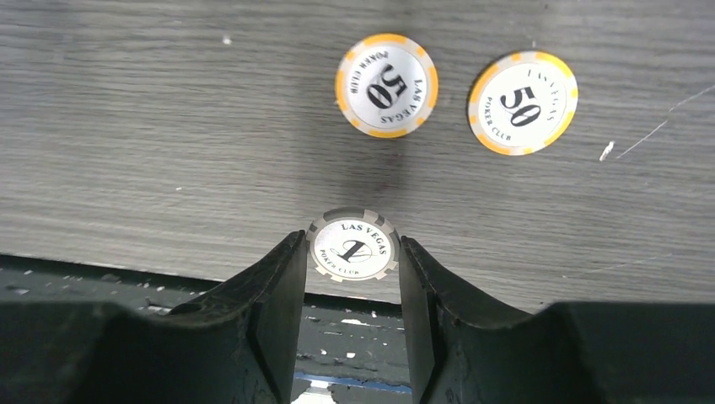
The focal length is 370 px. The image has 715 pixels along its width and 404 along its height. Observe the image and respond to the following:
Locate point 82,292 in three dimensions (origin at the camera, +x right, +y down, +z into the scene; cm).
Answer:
(-17.3, 5.6, 22.5)

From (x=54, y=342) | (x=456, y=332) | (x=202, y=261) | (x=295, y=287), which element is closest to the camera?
(x=54, y=342)

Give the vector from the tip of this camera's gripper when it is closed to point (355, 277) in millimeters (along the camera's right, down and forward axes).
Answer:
(1, 16, 10)

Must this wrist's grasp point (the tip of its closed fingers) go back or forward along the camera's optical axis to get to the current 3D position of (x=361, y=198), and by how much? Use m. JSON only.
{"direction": "forward", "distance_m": 0.021}

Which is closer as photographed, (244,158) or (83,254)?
(244,158)

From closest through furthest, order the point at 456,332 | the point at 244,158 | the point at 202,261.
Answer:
the point at 456,332
the point at 244,158
the point at 202,261

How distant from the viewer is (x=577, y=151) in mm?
148

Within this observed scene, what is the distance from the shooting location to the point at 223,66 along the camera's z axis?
0.15 m

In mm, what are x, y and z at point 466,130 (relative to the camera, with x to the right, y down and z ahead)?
(44, -30, 150)

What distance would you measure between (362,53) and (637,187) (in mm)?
127

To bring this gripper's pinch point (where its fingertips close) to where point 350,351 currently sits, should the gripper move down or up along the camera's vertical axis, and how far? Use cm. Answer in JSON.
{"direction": "down", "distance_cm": 7.4}

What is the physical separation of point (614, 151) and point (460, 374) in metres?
0.13

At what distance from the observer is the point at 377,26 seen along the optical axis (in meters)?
0.14

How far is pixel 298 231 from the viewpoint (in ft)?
0.55

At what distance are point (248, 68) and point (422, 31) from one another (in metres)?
0.07

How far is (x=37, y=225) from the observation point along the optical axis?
0.20m

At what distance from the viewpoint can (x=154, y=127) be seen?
166 mm

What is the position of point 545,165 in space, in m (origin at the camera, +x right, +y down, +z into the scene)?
(0.078, -0.016, 0.152)

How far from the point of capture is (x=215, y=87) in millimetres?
153

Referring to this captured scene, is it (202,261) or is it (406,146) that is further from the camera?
(202,261)

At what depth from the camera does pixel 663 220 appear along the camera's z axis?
0.16 m

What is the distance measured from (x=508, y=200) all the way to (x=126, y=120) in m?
0.18

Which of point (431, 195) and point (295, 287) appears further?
point (431, 195)

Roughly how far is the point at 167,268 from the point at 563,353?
0.709ft

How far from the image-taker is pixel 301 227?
183 millimetres

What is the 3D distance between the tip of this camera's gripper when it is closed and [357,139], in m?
0.04

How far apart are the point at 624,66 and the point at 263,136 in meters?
0.14
